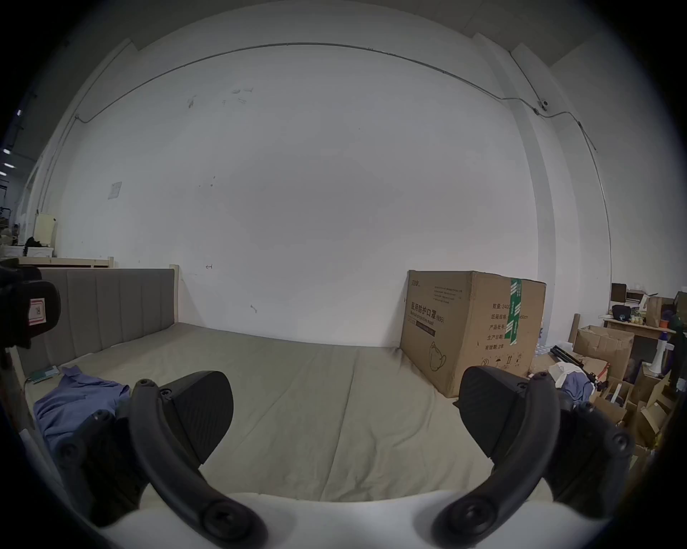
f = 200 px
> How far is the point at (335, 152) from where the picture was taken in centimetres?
about 117.8 centimeters
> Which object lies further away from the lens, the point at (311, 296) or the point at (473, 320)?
the point at (311, 296)
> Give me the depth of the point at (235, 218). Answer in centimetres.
about 113.4 centimeters
